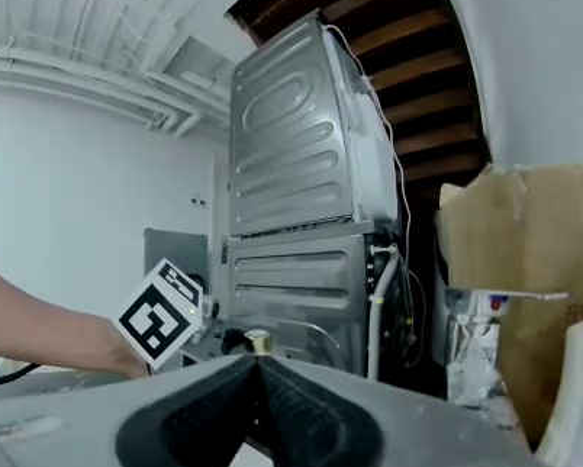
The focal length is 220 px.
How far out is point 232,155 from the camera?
844mm

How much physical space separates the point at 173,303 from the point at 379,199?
55.5 centimetres

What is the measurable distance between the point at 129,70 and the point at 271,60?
1.879 m

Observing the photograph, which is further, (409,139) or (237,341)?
(409,139)

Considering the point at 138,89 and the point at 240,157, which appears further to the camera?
the point at 138,89

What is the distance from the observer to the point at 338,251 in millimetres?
556

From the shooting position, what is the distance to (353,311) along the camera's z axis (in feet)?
1.700

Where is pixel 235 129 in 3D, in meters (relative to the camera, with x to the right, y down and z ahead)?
(-0.226, -0.439, 0.853)

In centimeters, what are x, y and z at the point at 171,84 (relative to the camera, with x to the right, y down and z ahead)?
(-104.1, -137.6, 159.3)

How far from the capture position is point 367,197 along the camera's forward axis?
0.579 meters

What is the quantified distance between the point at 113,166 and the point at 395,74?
2.459 meters

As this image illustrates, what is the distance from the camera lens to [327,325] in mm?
549

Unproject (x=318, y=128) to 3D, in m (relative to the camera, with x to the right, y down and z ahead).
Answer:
(0.085, -0.312, 0.624)

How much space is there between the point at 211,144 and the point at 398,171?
2.431 metres

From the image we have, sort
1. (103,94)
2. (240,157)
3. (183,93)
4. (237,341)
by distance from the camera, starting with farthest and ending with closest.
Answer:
(183,93) > (103,94) > (240,157) > (237,341)

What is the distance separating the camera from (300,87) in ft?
2.205

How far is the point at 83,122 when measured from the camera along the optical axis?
4.449 feet

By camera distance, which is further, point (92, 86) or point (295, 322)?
point (92, 86)

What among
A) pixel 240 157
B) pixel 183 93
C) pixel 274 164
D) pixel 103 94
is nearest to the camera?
pixel 274 164

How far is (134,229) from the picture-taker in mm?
1690

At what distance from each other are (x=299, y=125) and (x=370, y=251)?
440 mm

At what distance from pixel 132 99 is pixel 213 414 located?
8.113 ft

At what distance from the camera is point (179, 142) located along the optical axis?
2216mm
